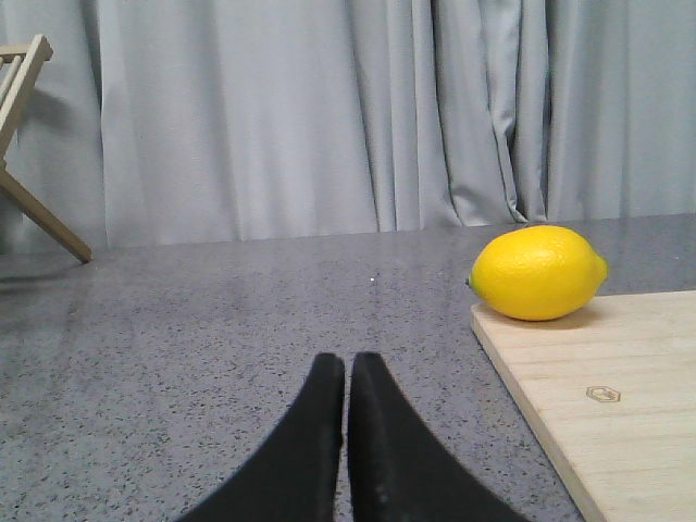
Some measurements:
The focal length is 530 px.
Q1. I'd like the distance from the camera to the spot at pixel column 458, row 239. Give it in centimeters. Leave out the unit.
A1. 68.5

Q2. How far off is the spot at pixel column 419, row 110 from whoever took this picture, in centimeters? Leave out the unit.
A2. 70.1

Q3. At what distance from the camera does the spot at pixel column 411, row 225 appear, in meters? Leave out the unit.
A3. 0.748

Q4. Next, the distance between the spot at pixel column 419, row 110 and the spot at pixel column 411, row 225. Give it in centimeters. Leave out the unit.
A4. 15.6

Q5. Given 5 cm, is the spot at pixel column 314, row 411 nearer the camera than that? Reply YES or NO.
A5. NO

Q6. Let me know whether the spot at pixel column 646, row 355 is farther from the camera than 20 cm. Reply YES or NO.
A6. YES

